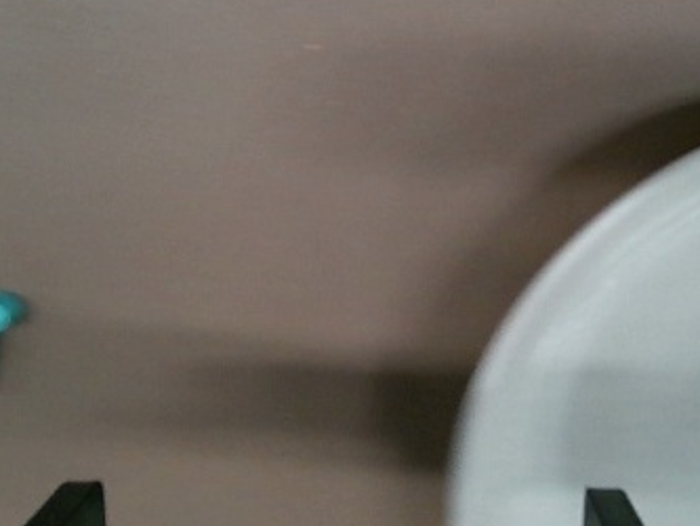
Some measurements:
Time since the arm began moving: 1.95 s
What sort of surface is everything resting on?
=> It's a plain, smooth, brownish surface.
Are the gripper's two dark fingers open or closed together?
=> Open, spread apart
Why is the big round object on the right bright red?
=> It isn't red; the round object on the right is white.
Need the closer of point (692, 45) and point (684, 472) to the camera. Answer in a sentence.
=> Point (692, 45) sits closer.
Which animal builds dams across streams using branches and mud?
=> A beaver
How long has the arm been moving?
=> The arm has been moving for 1.95 s.
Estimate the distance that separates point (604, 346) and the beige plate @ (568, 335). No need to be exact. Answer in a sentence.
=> They're about 11 mm apart.
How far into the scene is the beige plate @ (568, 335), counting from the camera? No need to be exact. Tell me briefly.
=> Estimated at 196 mm.
